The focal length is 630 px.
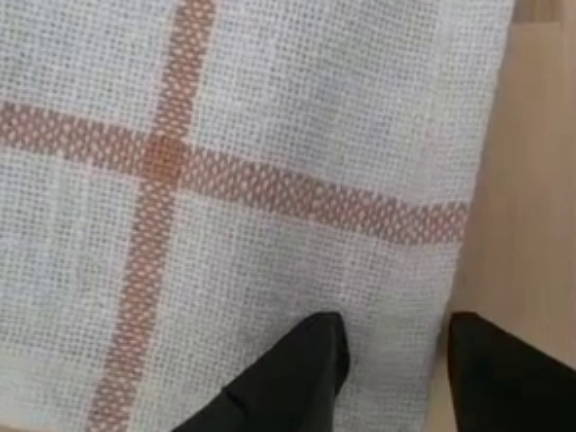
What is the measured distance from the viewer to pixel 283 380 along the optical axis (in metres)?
0.077

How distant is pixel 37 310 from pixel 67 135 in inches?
1.15

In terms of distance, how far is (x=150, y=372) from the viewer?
108mm

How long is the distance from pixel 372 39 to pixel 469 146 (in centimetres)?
2.4

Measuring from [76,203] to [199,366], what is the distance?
0.111 ft

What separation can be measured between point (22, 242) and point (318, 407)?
0.057m

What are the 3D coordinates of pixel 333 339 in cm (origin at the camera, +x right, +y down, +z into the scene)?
(0.7, 1.9, 9.5)

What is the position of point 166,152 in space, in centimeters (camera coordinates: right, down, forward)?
(-2.0, -1.0, 10.5)

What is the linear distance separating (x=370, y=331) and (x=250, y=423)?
4.7cm

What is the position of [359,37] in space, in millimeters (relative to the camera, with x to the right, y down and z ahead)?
(12, -29, 104)

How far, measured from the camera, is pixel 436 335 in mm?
109

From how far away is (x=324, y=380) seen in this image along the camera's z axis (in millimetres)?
82

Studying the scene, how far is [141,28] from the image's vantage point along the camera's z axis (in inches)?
4.06

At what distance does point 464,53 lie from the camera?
106 millimetres

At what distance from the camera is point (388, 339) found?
0.109 meters

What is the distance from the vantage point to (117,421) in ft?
0.359

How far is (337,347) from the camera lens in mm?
99

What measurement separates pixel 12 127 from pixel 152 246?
0.029m
